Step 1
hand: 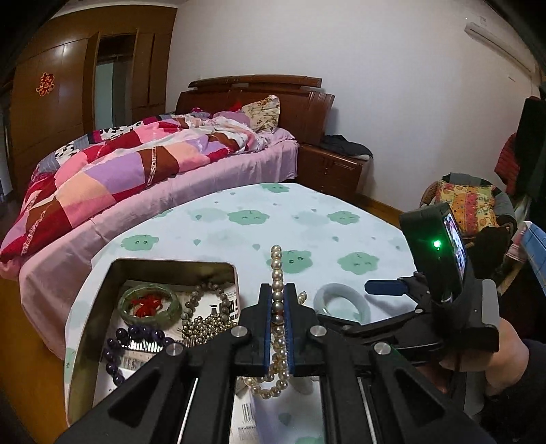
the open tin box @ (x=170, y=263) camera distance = 20.3 cm
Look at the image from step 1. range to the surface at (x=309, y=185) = 164.6 cm
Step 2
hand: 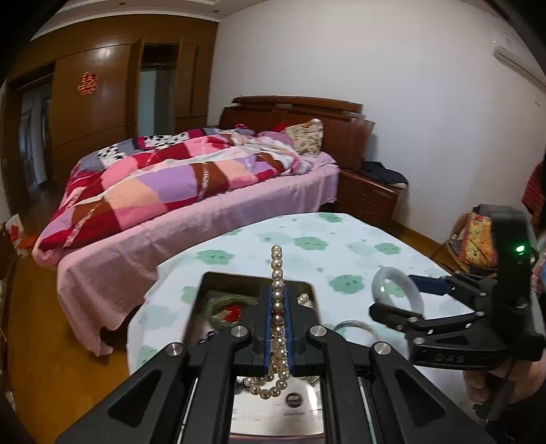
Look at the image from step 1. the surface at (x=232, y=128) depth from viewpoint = 126.5 cm
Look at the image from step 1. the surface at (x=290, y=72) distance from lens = 155.9 cm
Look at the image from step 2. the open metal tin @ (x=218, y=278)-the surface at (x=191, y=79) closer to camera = the open metal tin @ (x=218, y=278)
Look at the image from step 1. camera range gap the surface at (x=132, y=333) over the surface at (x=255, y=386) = 4.4 cm
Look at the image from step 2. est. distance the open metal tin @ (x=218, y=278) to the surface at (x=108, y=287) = 61.4 cm
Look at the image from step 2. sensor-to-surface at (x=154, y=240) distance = 67.7 cm
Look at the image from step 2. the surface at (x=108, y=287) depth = 56.2 cm
